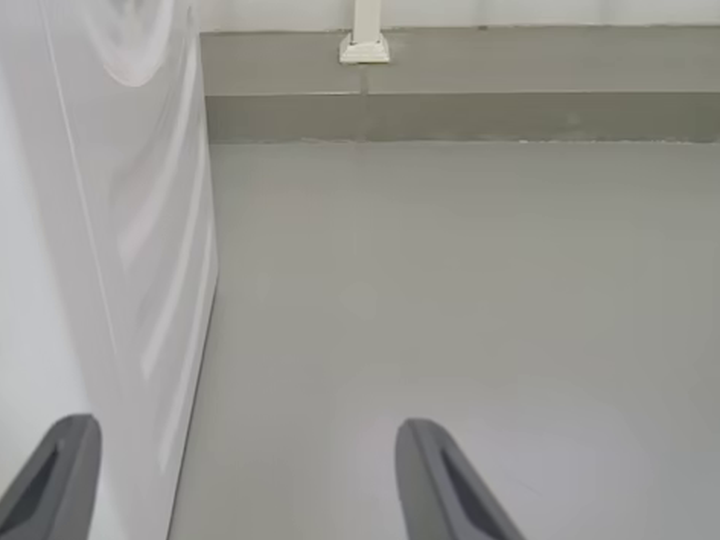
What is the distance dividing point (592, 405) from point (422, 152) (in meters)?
0.455

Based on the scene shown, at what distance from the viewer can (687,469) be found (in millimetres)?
606

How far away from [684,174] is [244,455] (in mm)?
658

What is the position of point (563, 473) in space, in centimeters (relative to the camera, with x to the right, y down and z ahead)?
(15.4, 15.7, 59.6)

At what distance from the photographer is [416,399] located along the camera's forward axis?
65.5cm

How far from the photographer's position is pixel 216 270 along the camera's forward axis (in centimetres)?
76.5

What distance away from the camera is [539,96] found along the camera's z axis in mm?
1012

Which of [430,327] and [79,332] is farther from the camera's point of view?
[430,327]

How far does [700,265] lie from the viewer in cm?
82.3

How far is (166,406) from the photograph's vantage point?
20.24 inches

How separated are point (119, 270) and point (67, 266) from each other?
0.258 ft

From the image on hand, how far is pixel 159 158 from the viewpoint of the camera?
1.585ft

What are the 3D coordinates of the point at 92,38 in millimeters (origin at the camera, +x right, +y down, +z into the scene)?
(-122, -107, 336)

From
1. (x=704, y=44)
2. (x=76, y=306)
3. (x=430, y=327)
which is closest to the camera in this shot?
(x=76, y=306)

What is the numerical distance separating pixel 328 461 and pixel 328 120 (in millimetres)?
542

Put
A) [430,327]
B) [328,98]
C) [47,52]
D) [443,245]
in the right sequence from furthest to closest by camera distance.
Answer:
[328,98] → [443,245] → [430,327] → [47,52]

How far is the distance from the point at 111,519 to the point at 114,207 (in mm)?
171

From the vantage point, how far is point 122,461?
394 mm

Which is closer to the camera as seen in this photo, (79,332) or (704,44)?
(79,332)

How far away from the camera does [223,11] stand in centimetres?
111.6

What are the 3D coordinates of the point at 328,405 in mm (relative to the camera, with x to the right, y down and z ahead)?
(-26, 119, 647)

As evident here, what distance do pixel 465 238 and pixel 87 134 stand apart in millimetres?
574

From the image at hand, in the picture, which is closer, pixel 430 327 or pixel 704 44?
pixel 430 327
